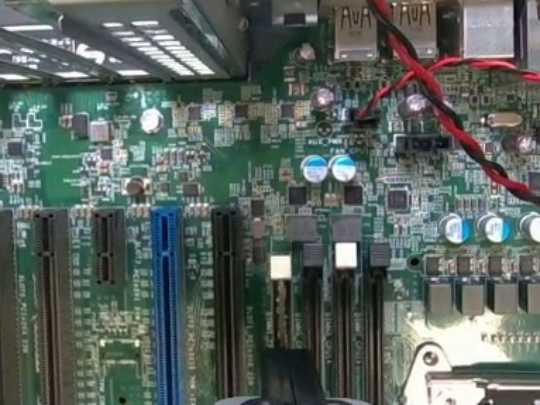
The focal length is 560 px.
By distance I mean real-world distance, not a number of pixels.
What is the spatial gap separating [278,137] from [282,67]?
24mm

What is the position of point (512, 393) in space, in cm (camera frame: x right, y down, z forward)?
(8.1, 6.4, 19.5)

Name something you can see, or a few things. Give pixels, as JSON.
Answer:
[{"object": "red-and-black twisted wire", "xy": [496, 151]}]

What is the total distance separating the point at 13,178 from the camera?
0.194 metres

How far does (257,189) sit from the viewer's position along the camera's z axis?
19.2 centimetres

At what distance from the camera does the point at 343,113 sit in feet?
0.615

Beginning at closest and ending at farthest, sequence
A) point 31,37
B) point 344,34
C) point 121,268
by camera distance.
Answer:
point 31,37 < point 344,34 < point 121,268

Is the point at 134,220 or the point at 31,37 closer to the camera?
the point at 31,37

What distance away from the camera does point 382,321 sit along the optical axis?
0.628ft

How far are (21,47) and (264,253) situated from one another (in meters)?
0.105

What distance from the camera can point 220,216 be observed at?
18.3 centimetres

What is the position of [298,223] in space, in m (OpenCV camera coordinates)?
(0.009, 0.007, 0.188)

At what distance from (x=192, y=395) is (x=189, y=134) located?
0.092m

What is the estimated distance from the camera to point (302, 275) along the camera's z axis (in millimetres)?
193

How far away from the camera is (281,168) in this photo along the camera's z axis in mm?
190

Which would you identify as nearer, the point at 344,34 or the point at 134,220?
the point at 344,34

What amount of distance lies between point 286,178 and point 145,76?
59 millimetres

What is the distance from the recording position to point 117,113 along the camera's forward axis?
0.190 m
